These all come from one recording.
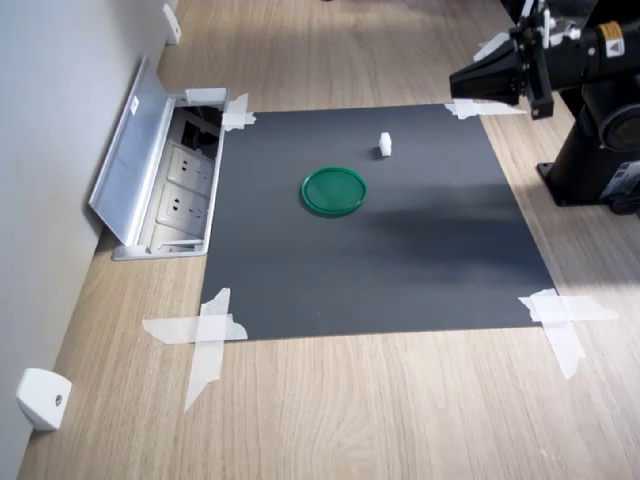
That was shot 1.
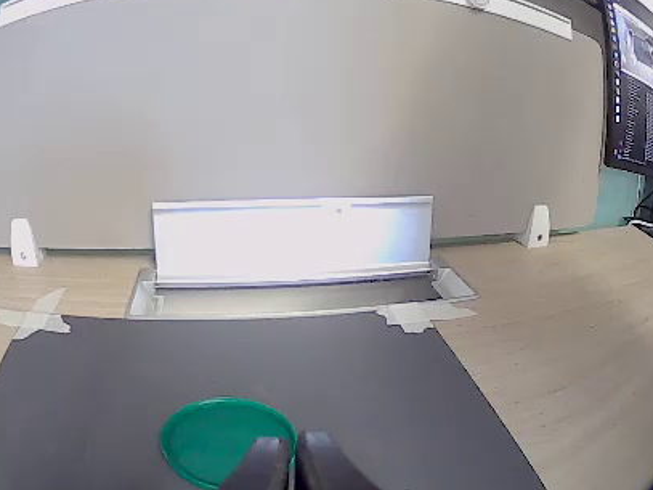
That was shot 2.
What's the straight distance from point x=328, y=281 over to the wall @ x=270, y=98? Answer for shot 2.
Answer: Around 214 mm.
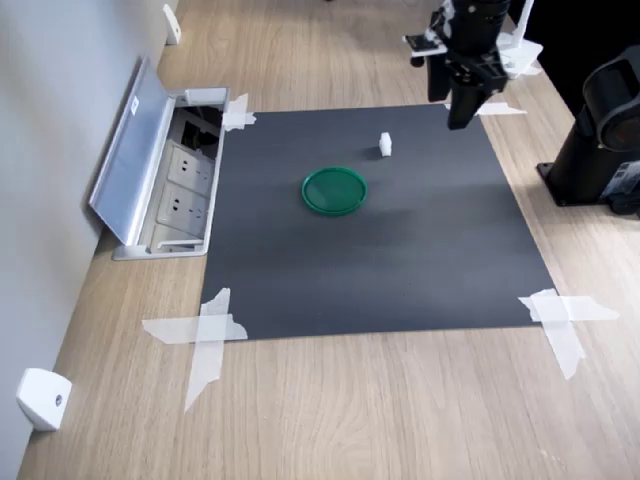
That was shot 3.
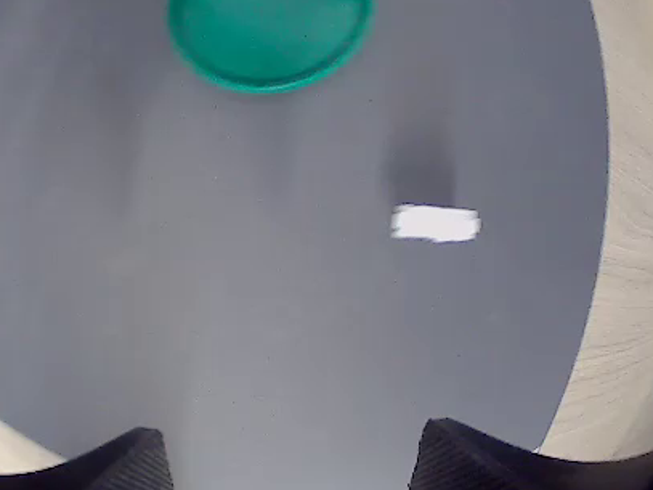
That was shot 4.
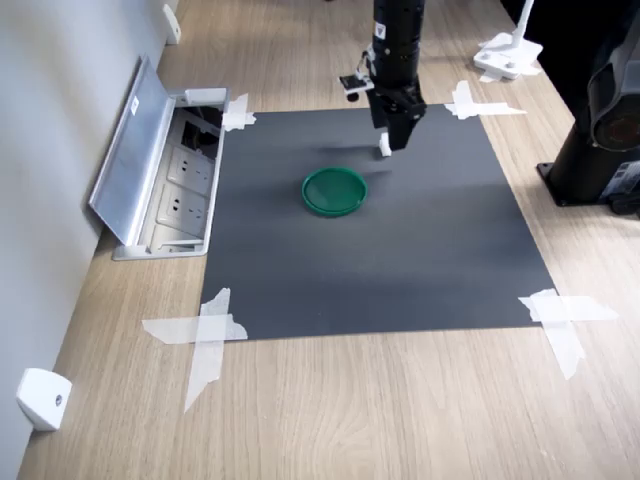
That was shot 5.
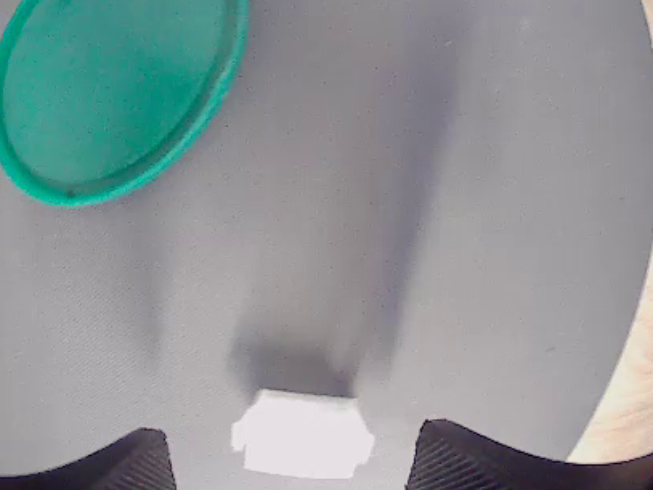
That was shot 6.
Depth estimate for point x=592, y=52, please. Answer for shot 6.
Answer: Approximately 101 mm.
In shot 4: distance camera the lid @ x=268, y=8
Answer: I'd say 162 mm.
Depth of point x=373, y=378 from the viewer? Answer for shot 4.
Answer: Looks like 174 mm.
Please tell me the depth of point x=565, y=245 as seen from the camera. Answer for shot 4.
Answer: Around 183 mm.
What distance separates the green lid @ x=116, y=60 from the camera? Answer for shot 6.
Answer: The depth is 94 mm.
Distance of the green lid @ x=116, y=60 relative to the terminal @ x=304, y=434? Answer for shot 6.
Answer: approx 99 mm
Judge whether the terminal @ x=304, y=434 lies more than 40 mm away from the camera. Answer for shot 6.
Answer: yes
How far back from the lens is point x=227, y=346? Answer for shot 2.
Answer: Roughly 358 mm.
